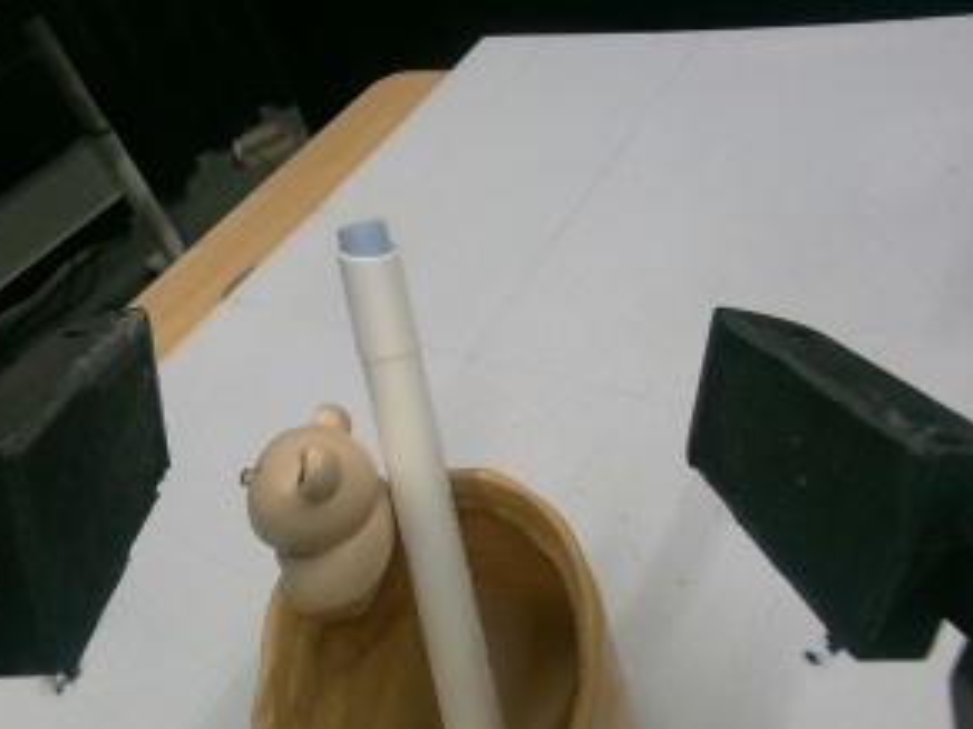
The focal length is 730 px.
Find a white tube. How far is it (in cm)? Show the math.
Position in the image: (372, 282)
Edge pixels: (399, 519), (454, 507)
Size in pixels = √((454 - 399)² + (519 - 507)²) = 56 px
Actual size ≈ 1.2 cm
Distance = focal length · actual size / size in pixels = 730 · 1.2 / 56 = 15.6 cm
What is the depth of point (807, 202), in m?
0.296
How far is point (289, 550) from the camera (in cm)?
14.0
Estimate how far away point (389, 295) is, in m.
0.143
